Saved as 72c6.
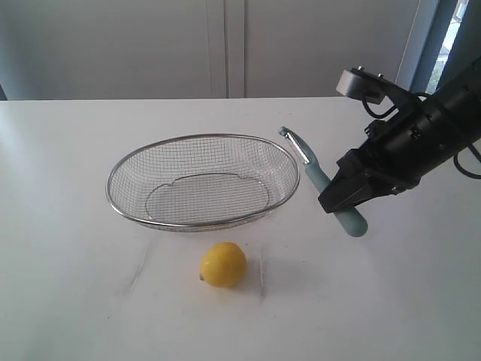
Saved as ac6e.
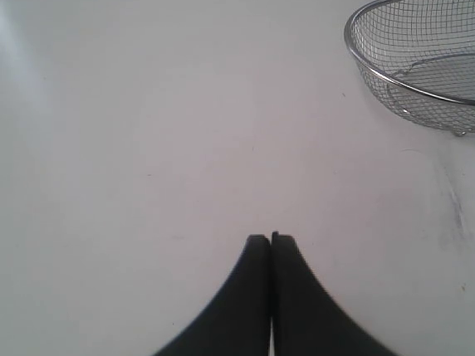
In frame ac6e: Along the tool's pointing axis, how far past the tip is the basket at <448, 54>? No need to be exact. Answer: Roughly 36 centimetres.
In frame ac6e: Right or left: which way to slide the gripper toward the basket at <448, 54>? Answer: Right.
